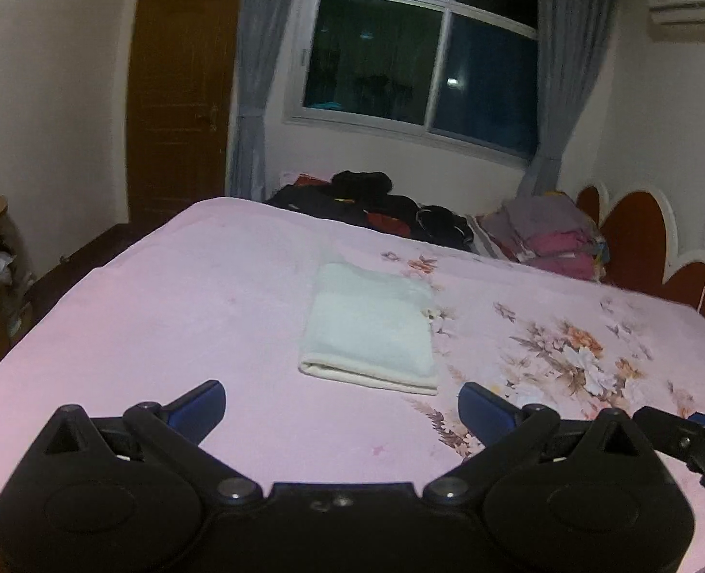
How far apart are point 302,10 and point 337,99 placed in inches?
25.86

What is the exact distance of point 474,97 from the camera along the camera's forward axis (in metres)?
1.989

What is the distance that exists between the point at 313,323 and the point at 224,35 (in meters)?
2.218

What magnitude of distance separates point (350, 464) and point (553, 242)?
1.720 metres

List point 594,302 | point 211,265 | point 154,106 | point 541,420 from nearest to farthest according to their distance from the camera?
point 541,420 < point 211,265 < point 594,302 < point 154,106

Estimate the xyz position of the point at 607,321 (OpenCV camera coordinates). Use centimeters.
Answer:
(65.1, 8.3, 74.7)

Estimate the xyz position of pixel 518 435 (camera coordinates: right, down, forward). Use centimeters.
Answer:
(4.2, 3.7, 7.7)

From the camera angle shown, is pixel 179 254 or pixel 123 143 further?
pixel 123 143

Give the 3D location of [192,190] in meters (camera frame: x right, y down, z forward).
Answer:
(-1.112, -0.677, 2.284)

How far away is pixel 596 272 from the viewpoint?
1.624m

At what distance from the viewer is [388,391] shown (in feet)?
1.454

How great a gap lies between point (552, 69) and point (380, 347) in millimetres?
2230

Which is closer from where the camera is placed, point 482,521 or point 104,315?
point 482,521

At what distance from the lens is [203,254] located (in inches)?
25.27

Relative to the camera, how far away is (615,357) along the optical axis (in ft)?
2.012

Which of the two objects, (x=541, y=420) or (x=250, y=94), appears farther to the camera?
(x=250, y=94)

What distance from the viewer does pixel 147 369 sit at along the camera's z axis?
0.380 m

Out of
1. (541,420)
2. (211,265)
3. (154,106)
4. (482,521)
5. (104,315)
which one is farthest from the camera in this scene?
(154,106)

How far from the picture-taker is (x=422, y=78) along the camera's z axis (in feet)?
6.441

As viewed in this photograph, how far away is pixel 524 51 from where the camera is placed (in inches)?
69.99

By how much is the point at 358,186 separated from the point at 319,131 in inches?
24.61

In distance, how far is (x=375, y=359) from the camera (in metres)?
0.478

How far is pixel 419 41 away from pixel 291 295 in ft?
6.746
